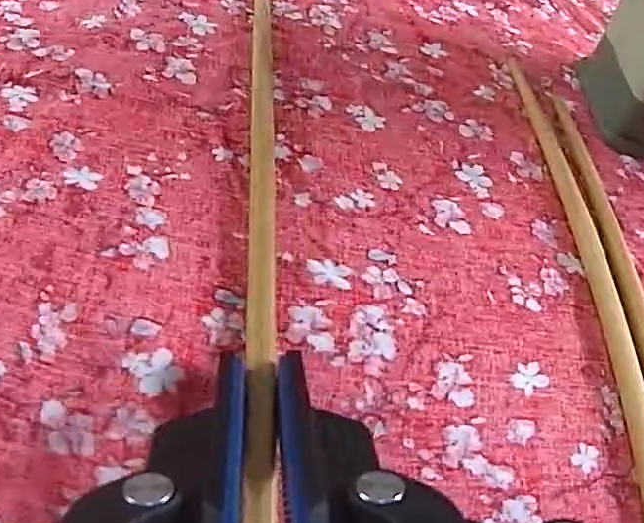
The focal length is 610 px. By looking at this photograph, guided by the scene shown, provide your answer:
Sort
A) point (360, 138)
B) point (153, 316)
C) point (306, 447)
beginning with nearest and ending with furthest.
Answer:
point (306, 447) < point (153, 316) < point (360, 138)

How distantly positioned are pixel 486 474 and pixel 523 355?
35 mm

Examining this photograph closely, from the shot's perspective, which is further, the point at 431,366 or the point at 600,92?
the point at 600,92

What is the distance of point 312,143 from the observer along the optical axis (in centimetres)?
17.6

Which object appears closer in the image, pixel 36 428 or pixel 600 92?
pixel 36 428

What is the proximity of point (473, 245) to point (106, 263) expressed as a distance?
0.10 metres

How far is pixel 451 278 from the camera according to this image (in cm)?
16.0

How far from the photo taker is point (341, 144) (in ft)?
0.59

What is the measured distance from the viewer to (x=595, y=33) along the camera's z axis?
0.874 feet

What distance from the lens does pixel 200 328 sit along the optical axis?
13.5cm

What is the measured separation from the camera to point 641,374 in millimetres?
150

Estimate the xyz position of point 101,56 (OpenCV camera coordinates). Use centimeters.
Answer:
(-7.0, -6.5, 17.7)

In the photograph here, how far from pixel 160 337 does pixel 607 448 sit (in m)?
0.12

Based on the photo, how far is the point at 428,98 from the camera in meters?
0.20

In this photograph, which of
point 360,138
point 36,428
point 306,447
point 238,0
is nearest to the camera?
point 306,447

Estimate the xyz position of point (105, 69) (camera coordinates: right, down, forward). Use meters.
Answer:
(-0.067, -0.060, 0.174)

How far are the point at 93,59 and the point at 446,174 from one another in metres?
0.12

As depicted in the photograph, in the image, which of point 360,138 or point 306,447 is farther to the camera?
point 360,138

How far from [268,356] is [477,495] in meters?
0.06

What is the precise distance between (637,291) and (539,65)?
4.41 inches

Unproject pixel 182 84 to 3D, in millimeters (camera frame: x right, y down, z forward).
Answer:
(-43, -55, 178)

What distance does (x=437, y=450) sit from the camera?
13.1 cm

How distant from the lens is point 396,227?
165 millimetres
